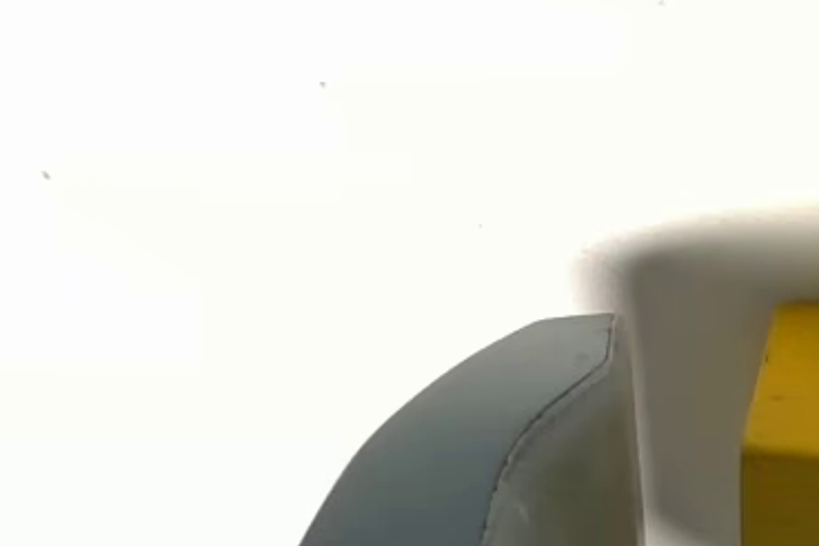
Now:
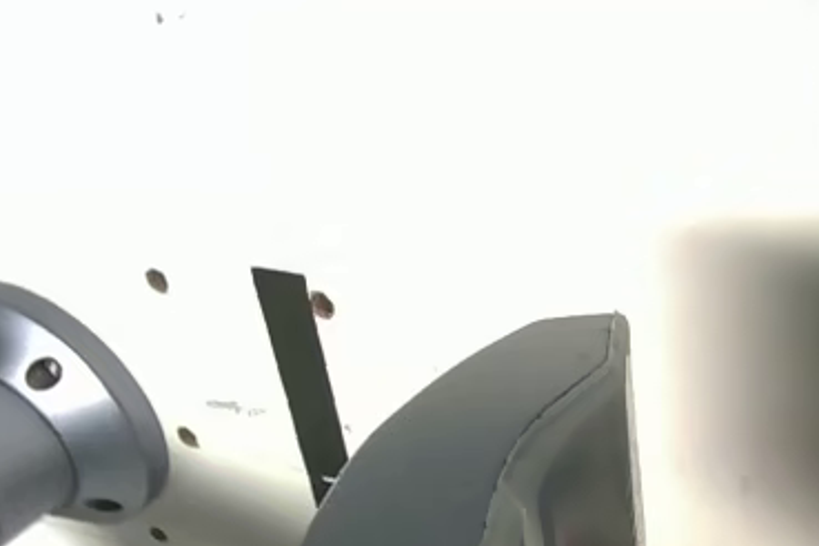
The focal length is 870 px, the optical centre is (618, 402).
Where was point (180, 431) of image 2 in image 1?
out of view
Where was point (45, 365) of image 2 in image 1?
out of view
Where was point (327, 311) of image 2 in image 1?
out of view
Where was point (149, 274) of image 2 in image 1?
out of view
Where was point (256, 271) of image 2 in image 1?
out of view
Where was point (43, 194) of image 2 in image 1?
out of view
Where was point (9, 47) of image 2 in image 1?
out of view
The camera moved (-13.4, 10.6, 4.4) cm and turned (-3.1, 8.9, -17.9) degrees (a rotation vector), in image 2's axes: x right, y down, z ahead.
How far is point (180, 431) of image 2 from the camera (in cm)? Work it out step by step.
Match in image 1: out of view, so can't triangulate
Estimated depth ≈ 32.2 cm
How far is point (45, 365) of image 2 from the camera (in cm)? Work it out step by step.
Match in image 1: out of view, so can't triangulate
Estimated depth ≈ 30.0 cm
